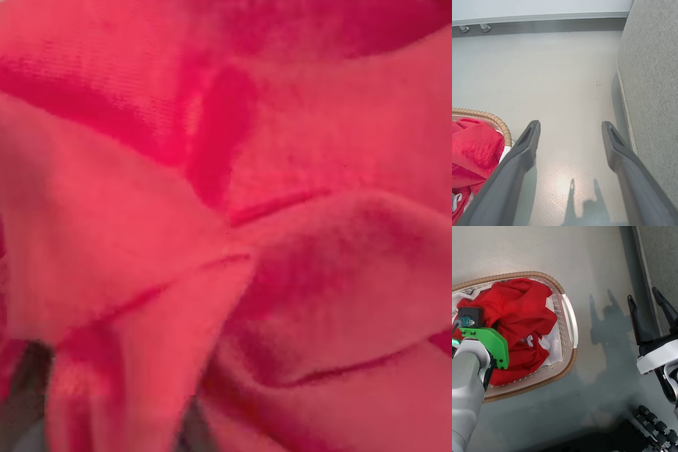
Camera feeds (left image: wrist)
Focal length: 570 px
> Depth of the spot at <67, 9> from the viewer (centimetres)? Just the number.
8.7
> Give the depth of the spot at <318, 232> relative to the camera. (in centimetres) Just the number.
9.4
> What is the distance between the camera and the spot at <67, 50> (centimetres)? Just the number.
8.6
